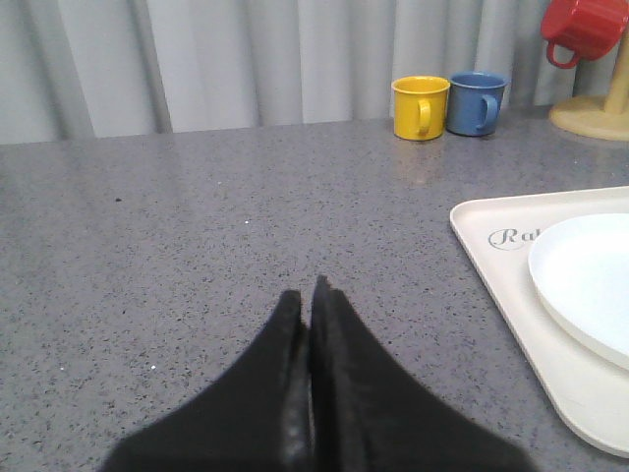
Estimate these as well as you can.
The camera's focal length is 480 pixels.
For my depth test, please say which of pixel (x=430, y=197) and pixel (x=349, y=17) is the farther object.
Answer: pixel (x=349, y=17)
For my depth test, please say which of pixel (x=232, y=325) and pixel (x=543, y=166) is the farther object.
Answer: pixel (x=543, y=166)
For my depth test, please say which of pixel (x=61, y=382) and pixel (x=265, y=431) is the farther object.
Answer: pixel (x=61, y=382)
